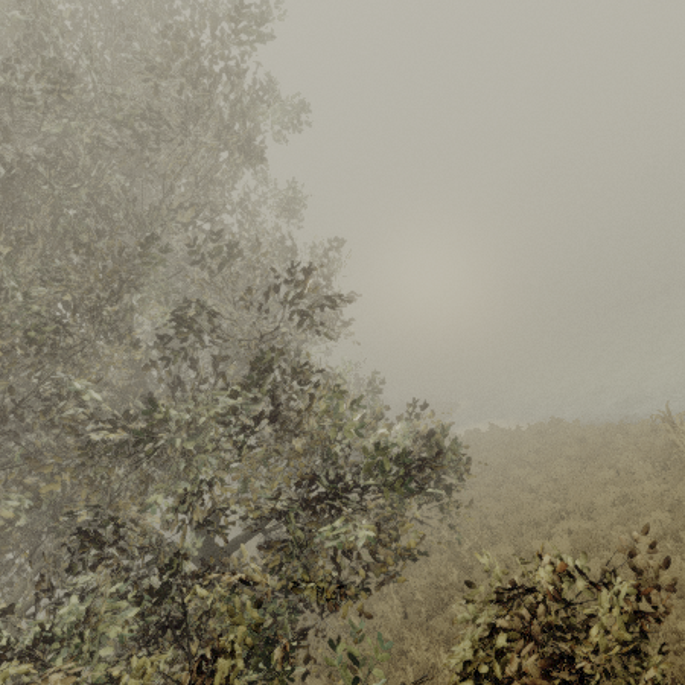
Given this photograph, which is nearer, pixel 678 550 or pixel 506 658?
pixel 506 658

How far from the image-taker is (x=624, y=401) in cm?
2318

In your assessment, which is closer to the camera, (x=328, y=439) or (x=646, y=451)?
(x=328, y=439)

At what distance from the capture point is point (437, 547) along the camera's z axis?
15.3 meters

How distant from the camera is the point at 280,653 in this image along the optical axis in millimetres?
3211

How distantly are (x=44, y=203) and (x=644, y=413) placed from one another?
21645 mm

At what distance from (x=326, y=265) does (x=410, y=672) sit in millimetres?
9235

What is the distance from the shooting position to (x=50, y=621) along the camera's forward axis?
18.5 ft

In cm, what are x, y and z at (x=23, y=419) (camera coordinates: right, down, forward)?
(-392, 92, 613)

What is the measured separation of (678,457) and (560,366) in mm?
33442

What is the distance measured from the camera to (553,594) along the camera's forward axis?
17.8 ft

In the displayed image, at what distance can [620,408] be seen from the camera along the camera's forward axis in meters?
22.2

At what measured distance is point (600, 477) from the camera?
14162mm

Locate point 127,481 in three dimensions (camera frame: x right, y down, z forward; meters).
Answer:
(-3.19, 2.03, 7.44)

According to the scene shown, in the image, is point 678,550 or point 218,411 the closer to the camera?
point 218,411

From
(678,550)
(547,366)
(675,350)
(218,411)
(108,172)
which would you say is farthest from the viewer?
(547,366)

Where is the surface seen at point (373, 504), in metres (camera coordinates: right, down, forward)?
(0.44, 2.25, 7.05)

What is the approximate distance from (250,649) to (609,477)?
13.5 metres

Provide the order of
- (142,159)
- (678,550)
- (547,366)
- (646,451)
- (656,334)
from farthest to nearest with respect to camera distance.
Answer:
(547,366), (656,334), (646,451), (678,550), (142,159)
